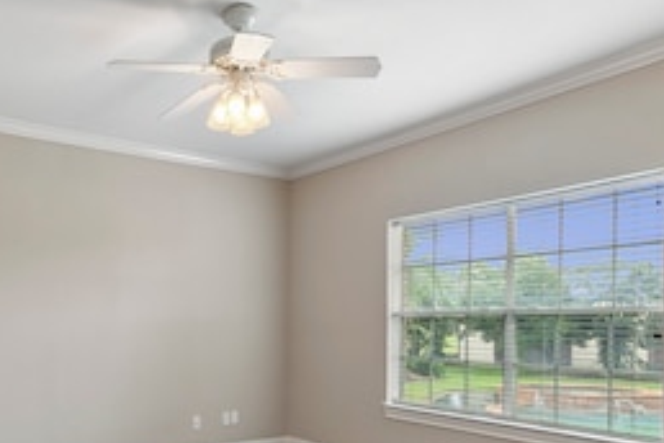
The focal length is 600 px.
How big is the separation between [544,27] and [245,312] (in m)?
3.14

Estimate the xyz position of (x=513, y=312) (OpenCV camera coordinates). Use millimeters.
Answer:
(1100, 648, 4342)

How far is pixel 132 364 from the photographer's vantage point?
178 inches

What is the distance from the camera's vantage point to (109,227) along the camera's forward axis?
4.54 metres

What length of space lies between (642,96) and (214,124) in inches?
91.7

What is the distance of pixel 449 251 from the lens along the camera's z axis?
15.7ft

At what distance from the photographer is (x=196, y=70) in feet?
9.22

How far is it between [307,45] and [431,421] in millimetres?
2753

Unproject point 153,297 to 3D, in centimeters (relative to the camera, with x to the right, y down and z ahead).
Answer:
(-152, 63, 476)

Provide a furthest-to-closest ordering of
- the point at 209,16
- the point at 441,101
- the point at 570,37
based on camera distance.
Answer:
the point at 441,101
the point at 570,37
the point at 209,16

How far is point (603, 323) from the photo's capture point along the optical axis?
3905 millimetres

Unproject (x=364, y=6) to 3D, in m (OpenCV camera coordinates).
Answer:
(0.08, -0.95, 3.07)

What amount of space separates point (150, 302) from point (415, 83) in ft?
8.30

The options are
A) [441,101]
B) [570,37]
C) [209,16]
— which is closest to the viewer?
[209,16]

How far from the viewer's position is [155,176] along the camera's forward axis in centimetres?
491

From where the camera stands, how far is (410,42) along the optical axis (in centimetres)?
348

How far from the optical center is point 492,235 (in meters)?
4.53

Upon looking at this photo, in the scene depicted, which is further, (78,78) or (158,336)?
(158,336)

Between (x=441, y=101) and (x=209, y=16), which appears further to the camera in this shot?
(x=441, y=101)

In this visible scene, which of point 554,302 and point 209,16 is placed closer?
point 209,16

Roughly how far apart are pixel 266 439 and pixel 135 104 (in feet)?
10.6

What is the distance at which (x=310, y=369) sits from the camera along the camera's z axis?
5.43 metres

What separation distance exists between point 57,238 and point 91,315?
0.65 metres
